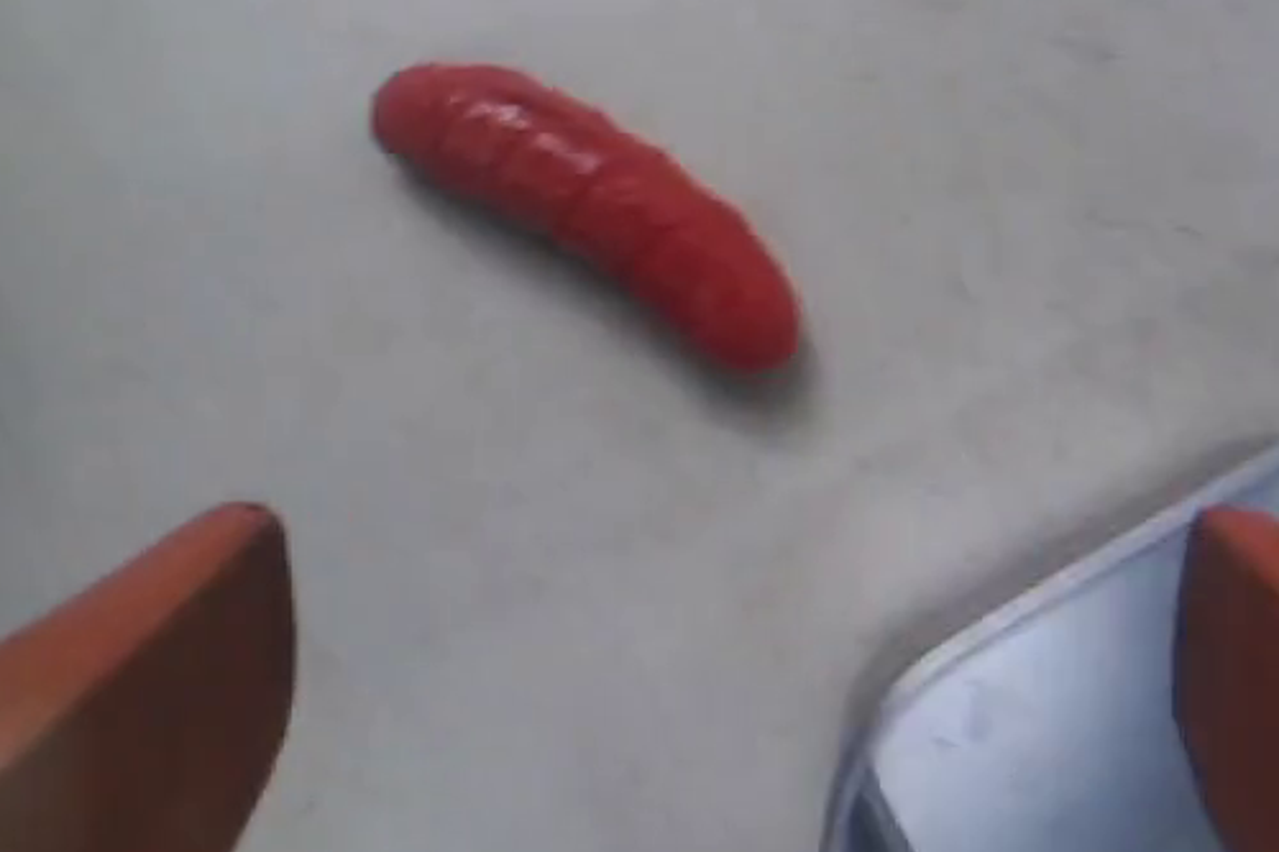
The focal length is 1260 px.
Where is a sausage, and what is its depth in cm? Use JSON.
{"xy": [592, 211], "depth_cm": 23.7}
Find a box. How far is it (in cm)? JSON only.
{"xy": [1039, 620], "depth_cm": 25.7}
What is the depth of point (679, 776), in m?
0.26
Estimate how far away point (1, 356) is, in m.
0.26
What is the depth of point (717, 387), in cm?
26.2
